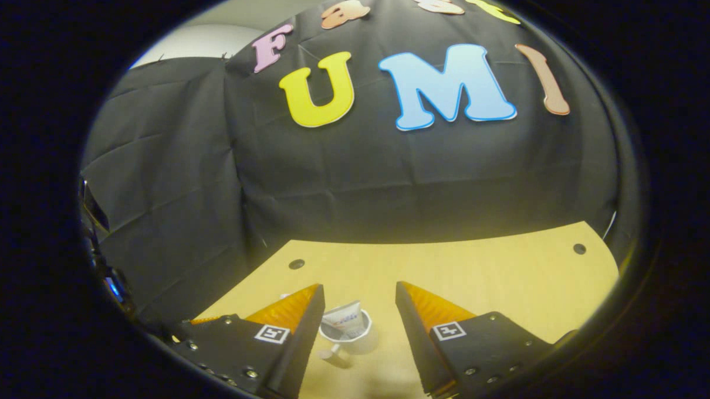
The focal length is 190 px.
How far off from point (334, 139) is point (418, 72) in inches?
14.78

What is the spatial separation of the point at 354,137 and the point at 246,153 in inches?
22.65

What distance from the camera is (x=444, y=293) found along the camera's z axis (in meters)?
0.310

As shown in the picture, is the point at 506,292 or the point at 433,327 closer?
the point at 433,327

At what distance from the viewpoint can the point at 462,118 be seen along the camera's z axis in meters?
0.408

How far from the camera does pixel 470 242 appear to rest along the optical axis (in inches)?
17.73

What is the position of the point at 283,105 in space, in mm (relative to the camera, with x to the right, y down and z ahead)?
(-295, -435, 641)

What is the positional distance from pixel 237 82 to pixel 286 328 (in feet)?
3.903

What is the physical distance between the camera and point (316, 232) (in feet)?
2.527

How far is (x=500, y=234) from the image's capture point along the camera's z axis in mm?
449

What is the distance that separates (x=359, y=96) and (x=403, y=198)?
40.4 centimetres

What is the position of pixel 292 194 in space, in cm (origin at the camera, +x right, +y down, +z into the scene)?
(-25.7, -2.2, 74.9)

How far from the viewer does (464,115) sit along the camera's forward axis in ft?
1.320

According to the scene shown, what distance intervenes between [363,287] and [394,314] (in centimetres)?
11.4

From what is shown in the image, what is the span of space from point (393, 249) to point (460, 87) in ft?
1.857

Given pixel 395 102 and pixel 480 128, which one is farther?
pixel 395 102

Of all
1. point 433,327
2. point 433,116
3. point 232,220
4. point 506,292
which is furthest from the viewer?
point 232,220

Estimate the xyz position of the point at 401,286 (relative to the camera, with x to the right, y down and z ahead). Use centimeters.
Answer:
(3.8, 8.1, 13.6)

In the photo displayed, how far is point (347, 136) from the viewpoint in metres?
0.590

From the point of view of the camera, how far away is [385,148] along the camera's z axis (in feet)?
1.810

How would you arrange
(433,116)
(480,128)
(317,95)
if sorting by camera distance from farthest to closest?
(317,95) > (433,116) > (480,128)

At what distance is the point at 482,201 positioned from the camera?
0.454 meters

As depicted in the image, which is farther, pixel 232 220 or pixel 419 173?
pixel 232 220
